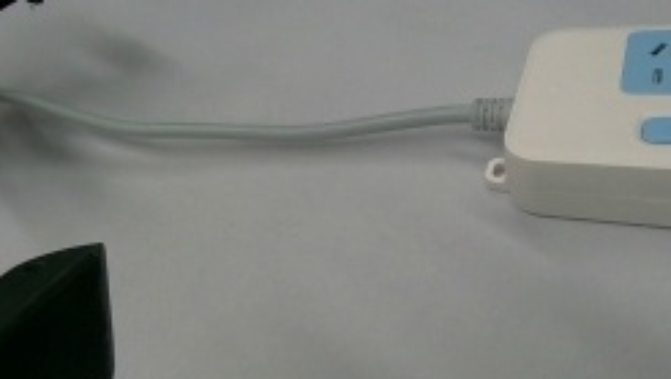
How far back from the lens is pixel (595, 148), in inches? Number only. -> 7.2
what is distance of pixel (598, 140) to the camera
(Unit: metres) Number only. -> 0.184
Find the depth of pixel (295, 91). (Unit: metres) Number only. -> 0.302
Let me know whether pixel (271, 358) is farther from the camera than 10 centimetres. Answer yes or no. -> Yes.
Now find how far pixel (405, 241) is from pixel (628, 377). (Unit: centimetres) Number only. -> 8.5
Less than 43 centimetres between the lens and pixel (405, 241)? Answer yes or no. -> Yes.
